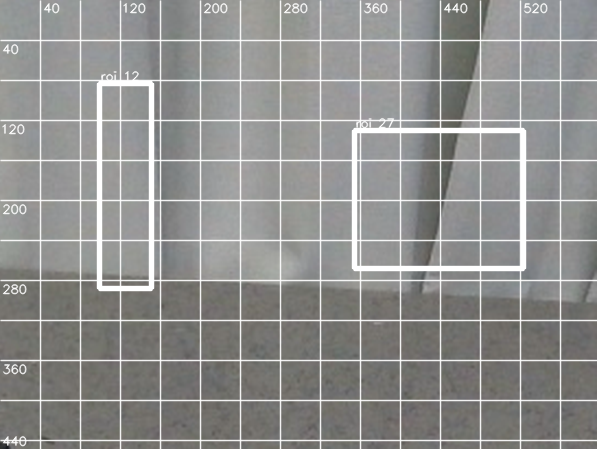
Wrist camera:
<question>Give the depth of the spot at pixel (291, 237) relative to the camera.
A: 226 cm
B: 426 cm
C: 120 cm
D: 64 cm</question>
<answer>D</answer>
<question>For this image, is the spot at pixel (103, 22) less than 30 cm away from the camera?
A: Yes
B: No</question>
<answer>B</answer>
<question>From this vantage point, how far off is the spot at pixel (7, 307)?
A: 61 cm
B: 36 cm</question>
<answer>A</answer>
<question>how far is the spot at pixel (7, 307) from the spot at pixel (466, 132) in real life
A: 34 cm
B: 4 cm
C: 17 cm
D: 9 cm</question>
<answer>A</answer>
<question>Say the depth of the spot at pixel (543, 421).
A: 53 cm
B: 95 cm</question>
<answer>A</answer>
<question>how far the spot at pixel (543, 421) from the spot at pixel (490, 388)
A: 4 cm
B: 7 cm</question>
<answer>A</answer>
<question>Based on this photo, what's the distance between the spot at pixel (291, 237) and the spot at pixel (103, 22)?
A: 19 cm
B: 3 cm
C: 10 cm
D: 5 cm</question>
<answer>A</answer>
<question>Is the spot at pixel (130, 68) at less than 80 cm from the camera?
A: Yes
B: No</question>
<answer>A</answer>
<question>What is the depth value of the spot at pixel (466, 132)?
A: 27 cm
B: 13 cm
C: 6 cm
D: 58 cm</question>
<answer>D</answer>
